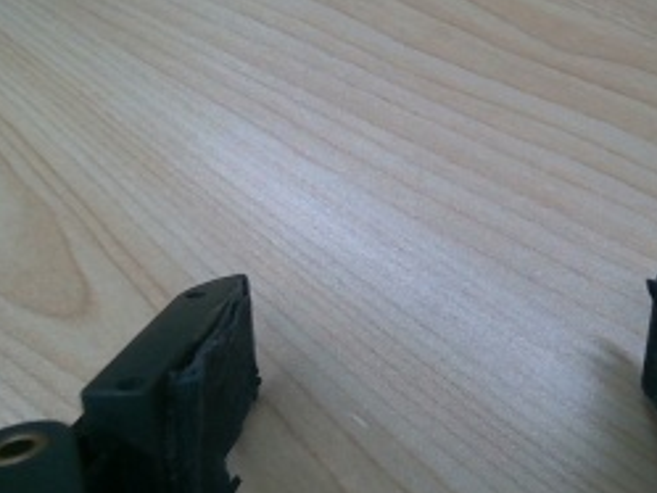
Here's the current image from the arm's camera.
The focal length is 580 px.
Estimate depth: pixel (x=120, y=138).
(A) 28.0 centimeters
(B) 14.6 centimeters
(B) 14.6 centimeters
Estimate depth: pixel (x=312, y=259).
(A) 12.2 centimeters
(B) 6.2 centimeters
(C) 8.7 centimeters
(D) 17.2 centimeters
(A) 12.2 centimeters
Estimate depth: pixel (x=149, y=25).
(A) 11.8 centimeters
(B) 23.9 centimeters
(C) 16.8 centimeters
(C) 16.8 centimeters
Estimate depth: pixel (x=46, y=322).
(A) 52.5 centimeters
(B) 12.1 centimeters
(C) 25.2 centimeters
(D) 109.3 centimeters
(B) 12.1 centimeters
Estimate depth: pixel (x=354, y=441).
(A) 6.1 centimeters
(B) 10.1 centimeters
(B) 10.1 centimeters
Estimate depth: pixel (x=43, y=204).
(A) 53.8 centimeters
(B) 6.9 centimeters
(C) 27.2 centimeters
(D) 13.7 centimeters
(D) 13.7 centimeters
